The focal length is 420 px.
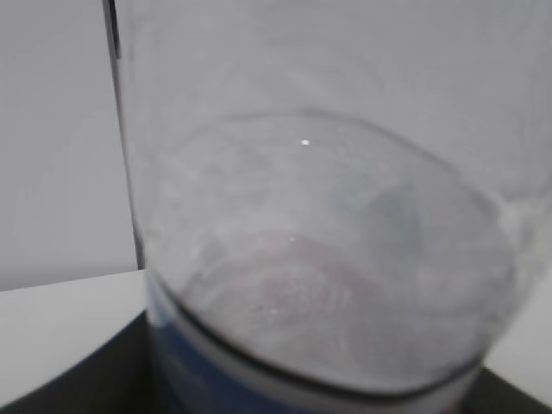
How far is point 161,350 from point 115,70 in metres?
0.27

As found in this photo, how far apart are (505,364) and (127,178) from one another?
304 millimetres

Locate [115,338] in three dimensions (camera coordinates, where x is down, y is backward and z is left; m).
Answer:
(0.030, -0.088, 0.033)

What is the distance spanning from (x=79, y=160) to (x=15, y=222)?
0.07 meters

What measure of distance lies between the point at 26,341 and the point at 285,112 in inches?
10.02

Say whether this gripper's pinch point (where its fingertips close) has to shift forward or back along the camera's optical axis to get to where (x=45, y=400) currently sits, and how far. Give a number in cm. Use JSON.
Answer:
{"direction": "back", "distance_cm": 5.4}

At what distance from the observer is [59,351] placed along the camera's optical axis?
0.926 ft

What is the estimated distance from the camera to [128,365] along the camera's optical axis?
7.8 cm

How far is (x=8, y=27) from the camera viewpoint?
280 mm

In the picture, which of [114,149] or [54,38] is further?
[114,149]

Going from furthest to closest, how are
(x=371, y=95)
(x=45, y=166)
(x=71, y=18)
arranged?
1. (x=371, y=95)
2. (x=45, y=166)
3. (x=71, y=18)

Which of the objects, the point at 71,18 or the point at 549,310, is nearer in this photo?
the point at 71,18

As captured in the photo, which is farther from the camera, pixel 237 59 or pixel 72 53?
pixel 237 59

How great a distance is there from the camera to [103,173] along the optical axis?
33.8 centimetres

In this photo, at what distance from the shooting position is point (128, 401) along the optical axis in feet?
0.23

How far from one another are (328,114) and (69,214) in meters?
0.23

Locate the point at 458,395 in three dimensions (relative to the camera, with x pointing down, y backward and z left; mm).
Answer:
(34, -73, -31)

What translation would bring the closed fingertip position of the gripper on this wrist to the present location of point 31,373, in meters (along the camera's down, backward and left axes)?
(0.080, -0.145, 0.154)

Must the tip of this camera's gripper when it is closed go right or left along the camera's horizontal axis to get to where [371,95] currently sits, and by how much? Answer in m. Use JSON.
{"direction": "right", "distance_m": 0.080}

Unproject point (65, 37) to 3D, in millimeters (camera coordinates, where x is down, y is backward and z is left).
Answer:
(-106, -291, 143)

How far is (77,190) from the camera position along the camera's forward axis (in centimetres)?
33.9

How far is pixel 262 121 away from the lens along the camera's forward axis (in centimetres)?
35.2

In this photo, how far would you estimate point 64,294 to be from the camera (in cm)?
33.9

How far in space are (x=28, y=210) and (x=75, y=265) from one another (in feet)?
0.20

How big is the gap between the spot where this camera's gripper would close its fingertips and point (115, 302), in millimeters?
251

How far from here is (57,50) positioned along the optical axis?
0.29 m

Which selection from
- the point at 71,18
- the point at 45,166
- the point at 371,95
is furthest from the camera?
the point at 371,95
